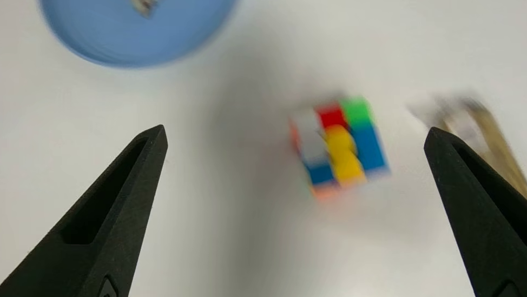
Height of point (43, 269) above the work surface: 24cm
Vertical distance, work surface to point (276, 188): 0cm
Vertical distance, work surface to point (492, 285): 21cm
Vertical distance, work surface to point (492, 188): 21cm
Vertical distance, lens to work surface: 31cm
